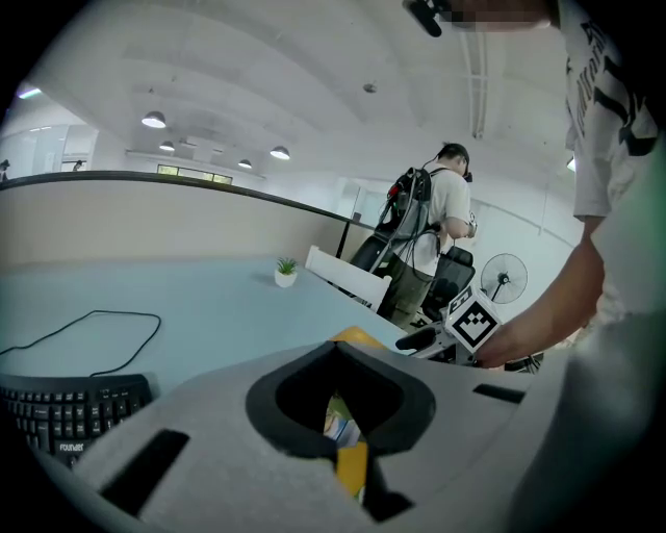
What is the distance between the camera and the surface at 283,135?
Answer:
436.0 cm
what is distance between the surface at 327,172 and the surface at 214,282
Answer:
497.1 cm
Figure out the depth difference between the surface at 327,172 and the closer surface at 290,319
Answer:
406.6 cm
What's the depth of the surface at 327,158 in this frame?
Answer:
430.4 cm
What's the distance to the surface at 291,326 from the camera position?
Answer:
32.6 cm
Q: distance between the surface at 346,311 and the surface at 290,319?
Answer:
17.2 cm
